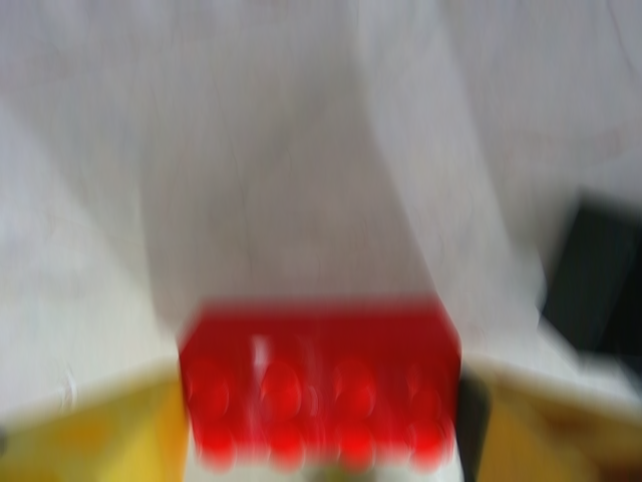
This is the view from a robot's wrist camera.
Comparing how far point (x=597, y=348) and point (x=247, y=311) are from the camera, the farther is point (x=247, y=311).
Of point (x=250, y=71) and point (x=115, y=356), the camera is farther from point (x=115, y=356).
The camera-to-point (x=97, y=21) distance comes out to 3.3 inches.
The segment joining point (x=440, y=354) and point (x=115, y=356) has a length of 3.5 inches.
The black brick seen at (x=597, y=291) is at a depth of 3.1 inches.
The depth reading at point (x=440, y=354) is 3.3 inches.
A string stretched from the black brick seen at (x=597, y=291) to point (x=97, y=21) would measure 4.7 inches.
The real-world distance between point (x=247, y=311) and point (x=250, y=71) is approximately 2.3 inches.
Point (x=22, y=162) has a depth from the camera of 3.8 inches.
